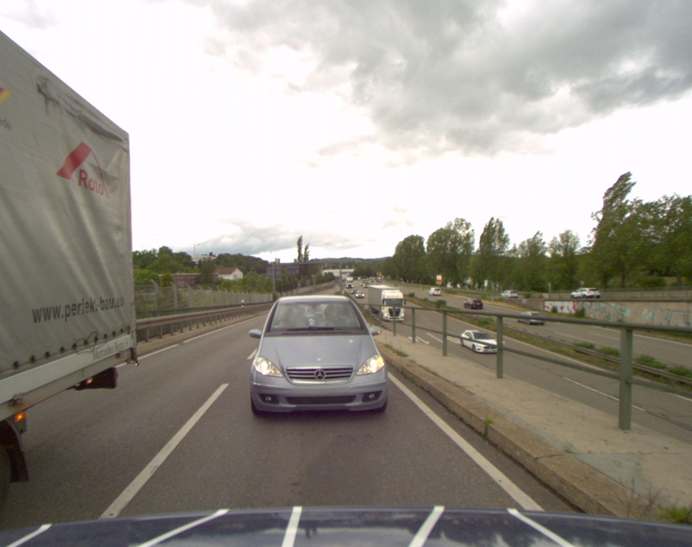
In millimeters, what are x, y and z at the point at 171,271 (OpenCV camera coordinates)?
(-11514, -64, 26047)

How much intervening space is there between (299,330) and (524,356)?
29.5 meters

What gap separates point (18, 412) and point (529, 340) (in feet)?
132

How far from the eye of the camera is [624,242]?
58.8 metres

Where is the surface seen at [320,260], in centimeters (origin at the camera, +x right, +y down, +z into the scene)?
(-498, -200, 6985)

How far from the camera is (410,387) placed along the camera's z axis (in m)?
7.24

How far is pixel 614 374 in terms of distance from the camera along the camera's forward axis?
27.3 m

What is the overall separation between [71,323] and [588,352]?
34.2 metres

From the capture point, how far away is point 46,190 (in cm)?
297

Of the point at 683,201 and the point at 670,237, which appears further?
the point at 683,201

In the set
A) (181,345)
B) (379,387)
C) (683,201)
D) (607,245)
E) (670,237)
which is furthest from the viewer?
(607,245)

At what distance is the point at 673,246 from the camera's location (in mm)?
55463

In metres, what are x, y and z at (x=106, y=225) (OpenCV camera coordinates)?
(-2.41, -0.47, 3.94)

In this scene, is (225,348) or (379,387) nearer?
(379,387)

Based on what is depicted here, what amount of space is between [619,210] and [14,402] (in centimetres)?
7236

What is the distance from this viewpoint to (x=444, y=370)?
8115 millimetres

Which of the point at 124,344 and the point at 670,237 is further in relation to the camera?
the point at 670,237

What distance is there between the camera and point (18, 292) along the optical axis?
8.42ft

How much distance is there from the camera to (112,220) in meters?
4.06

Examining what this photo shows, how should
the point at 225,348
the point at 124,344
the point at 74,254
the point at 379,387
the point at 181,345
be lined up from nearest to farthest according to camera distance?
the point at 74,254
the point at 124,344
the point at 379,387
the point at 225,348
the point at 181,345

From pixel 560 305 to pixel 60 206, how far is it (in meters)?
67.0

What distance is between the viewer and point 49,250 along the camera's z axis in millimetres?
2984

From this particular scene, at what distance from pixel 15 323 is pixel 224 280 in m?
40.1
